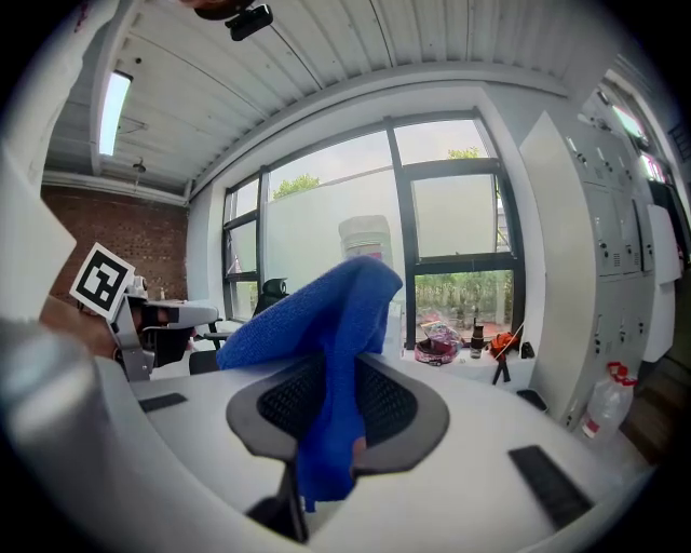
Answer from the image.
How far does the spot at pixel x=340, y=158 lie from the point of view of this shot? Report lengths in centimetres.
155.0 centimetres

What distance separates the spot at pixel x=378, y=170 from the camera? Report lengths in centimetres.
138.7 centimetres

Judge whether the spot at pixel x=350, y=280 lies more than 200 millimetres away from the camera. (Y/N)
N

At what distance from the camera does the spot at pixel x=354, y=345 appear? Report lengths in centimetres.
9.5 centimetres

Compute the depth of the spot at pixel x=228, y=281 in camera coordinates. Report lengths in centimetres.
227.0 centimetres

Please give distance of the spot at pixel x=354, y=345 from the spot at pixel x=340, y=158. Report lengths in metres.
1.937 metres

